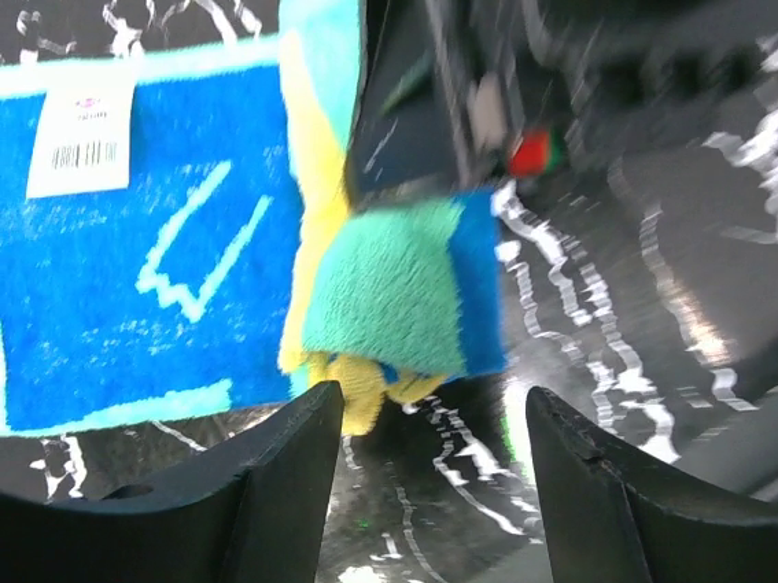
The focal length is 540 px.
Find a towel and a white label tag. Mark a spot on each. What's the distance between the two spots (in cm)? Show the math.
Towel: at (394, 314), depth ~ 14.7 cm
White label tag: at (84, 131), depth ~ 19.0 cm
Gap across the image ~ 13.4 cm
Depth gap = 19.0 - 14.7 = 4.3 cm
Total distance = sqrt(gap across the image**2 + depth gap**2) = sqrt(13.4**2 + 4.3**2) = 14.1 cm
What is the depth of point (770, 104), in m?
0.204
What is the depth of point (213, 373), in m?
0.193
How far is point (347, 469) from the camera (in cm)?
20.3
